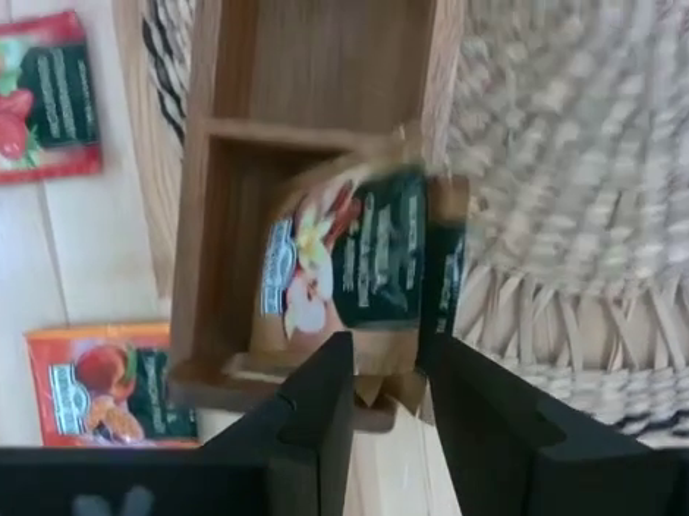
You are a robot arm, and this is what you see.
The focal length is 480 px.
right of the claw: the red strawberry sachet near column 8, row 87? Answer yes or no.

No.

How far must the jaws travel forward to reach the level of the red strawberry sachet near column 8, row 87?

The red strawberry sachet near column 8, row 87 is 0.12 m ahead.

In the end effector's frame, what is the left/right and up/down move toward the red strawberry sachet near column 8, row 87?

You'd move 0.15 m to the left and 0.06 m up.

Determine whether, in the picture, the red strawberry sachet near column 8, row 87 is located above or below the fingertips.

The red strawberry sachet near column 8, row 87 appears above the fingertips in the picture.

